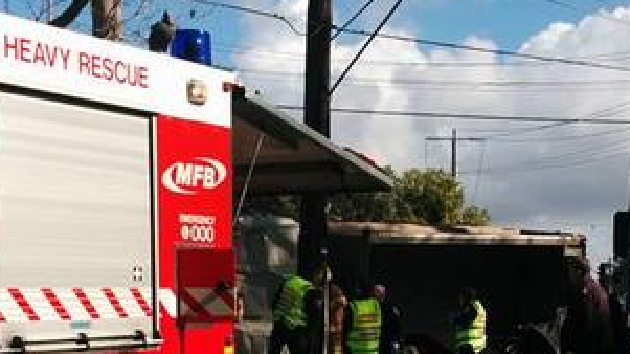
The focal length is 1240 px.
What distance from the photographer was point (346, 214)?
4546cm

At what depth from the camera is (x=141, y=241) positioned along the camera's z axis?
6478mm

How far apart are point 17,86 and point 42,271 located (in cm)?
86

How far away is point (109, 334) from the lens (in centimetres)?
617

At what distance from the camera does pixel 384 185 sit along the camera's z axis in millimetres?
12334

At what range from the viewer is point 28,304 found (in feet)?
18.9

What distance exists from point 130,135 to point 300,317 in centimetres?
781

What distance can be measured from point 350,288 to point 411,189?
27.7m

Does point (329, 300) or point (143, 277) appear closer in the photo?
point (143, 277)

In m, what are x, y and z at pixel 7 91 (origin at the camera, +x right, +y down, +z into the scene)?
(-1.40, -0.39, 5.80)

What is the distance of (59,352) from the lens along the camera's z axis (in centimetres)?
587

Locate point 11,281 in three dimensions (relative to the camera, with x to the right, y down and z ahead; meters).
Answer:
(-1.37, 0.47, 5.68)

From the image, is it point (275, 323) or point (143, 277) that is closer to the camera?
point (143, 277)

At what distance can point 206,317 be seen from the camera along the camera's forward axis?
6817 millimetres

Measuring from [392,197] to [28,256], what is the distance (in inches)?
1499

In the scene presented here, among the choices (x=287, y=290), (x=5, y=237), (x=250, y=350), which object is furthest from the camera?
(x=250, y=350)

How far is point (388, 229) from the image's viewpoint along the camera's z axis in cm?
1705

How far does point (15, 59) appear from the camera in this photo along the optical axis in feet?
19.1

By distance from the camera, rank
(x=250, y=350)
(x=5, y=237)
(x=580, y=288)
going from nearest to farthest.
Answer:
(x=5, y=237)
(x=580, y=288)
(x=250, y=350)

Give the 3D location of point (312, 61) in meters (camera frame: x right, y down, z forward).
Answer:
(-0.02, -1.40, 15.29)

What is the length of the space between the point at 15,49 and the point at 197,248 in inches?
62.7

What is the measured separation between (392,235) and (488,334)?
13.9 feet

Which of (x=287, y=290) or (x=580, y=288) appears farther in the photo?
(x=287, y=290)
